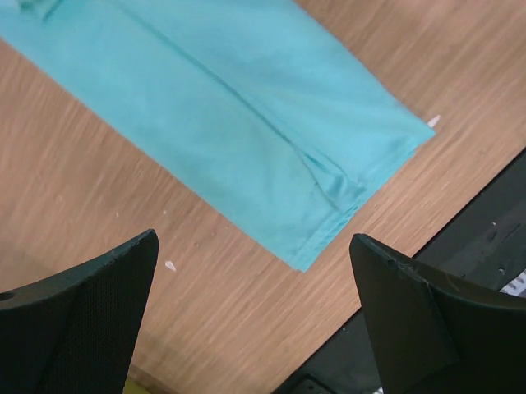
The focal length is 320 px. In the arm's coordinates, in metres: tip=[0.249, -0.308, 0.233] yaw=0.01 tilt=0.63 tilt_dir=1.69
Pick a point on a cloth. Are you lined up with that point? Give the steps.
Cloth: at (236, 92)
Where the gripper would land, going straight down: (274, 166)
Offset right in the picture ≈ -0.040 m
Offset up in the picture ≈ 0.078 m
Picture right, in the arm's axes = (cos(yaw), sin(yaw)) = (cos(0.01), sin(0.01)) = (1.000, 0.010)
Picture up, in the arm's axes = (-sin(yaw), cos(yaw)) = (-0.010, 1.000)
Move = offset right · picture right + offset up · picture up = -0.040 · (1.000, 0.010) + 0.078 · (-0.010, 1.000) = (-0.041, 0.078) m
Target = tip + move = (0.249, -0.308) + (-0.041, 0.078) = (0.208, -0.230) m
Length of the move = √((-0.041)² + 0.078²) = 0.088 m
Lined up (within 0.02 m)? 0.088 ≥ 0.02, so no
